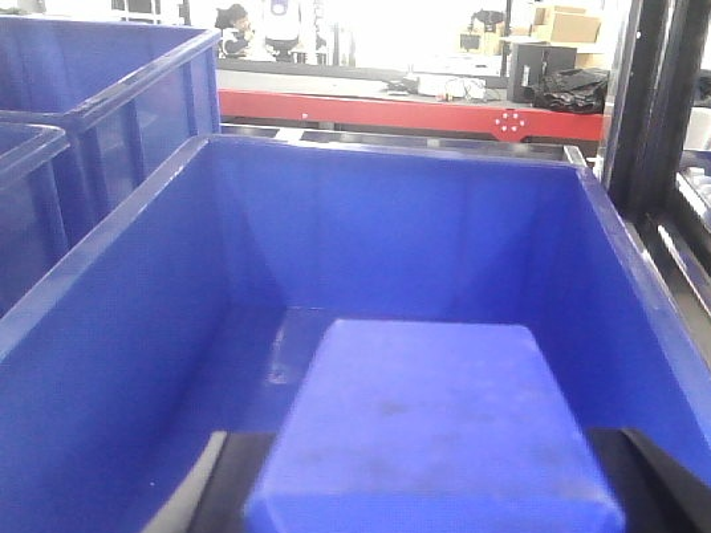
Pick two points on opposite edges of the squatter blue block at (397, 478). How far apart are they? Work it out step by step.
Actual span ≈ 3.9 cm
Edge pixels: (260, 478), (602, 478)
Span in the image = 602 − 260 = 342 px
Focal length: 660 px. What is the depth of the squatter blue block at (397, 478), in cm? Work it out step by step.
Distance from the camera = focal length × actual span ÷ span in the image = 660 × 3.9 ÷ 342 = 7.5 cm
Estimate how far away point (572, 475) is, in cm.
7.6
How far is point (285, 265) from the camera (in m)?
0.621
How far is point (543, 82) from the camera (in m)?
2.332
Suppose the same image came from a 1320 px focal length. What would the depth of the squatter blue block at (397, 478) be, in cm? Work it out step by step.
Distance from the camera = focal length × actual span ÷ span in the image = 1320 × 3.9 ÷ 342 = 15.1 cm
